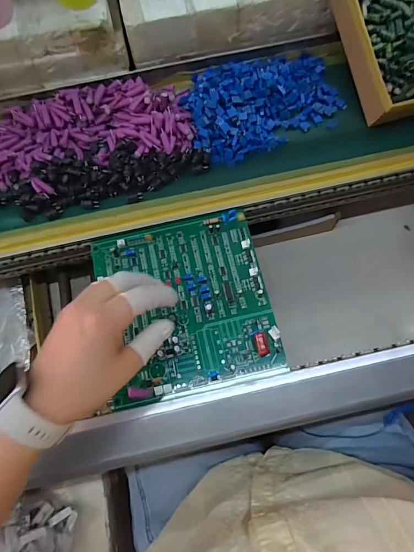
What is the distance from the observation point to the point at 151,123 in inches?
17.81

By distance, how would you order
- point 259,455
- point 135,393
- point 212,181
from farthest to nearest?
point 259,455
point 212,181
point 135,393

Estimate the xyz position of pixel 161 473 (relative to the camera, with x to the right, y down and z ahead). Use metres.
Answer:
(-0.060, 0.261, 0.505)

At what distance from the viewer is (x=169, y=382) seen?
38.1cm

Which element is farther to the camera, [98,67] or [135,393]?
[98,67]

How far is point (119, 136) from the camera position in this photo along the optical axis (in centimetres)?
45.1

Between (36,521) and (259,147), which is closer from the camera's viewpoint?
(259,147)

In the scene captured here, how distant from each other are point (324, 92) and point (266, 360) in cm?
33.5

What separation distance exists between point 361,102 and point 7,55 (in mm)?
432

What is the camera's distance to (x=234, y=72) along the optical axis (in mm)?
468

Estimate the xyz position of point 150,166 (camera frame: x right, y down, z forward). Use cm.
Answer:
(-6.5, -12.6, 44.1)

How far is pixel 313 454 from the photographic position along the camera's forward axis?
468mm

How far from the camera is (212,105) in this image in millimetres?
449

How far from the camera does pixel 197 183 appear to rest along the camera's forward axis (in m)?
0.440

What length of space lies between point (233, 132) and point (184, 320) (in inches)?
9.05

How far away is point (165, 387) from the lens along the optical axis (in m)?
0.378

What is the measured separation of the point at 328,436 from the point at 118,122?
482 mm

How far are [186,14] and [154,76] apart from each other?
0.263ft

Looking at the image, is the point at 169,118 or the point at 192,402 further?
the point at 169,118

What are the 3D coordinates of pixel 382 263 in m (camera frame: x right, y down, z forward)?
(0.243, -0.018, 0.528)

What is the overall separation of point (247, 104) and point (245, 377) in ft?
1.037

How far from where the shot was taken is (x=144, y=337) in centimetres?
29.5

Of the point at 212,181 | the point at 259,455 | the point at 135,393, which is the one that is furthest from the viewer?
the point at 259,455
